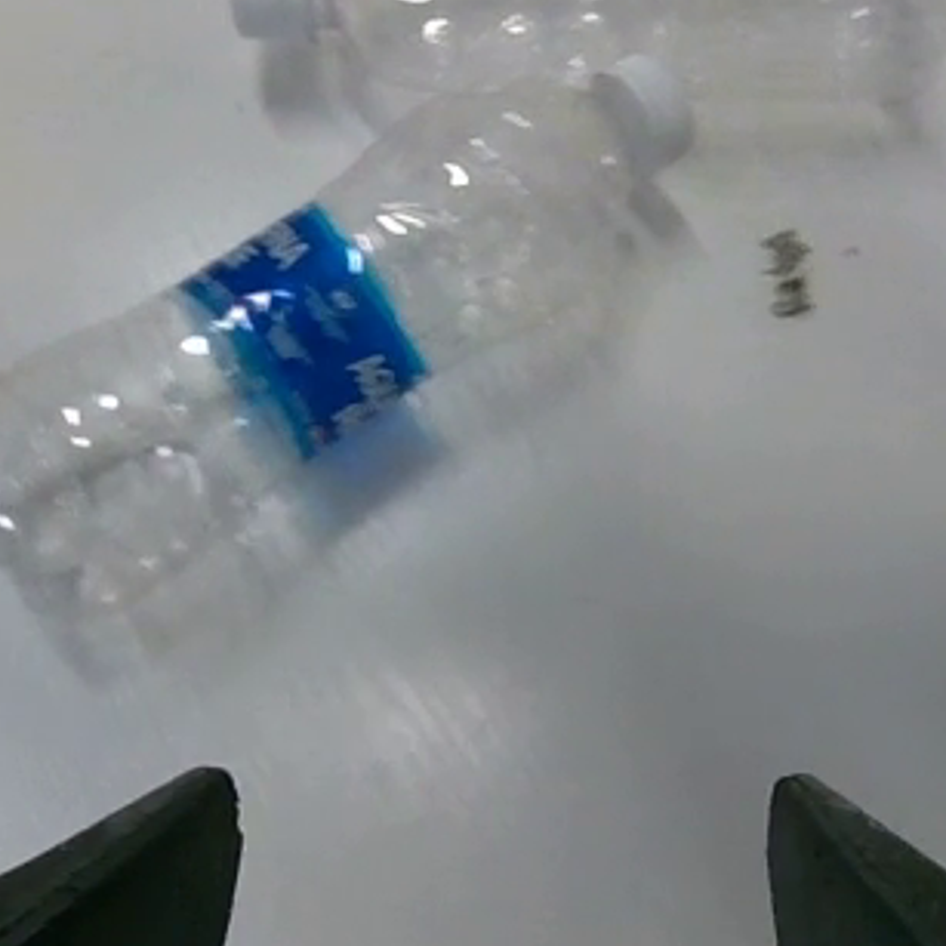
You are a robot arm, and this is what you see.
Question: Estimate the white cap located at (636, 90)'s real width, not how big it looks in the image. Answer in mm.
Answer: Best guess: 20 mm.

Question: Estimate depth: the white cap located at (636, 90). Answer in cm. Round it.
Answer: Maybe 33 cm.

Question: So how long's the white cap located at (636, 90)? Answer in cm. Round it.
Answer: Around 3 cm long.

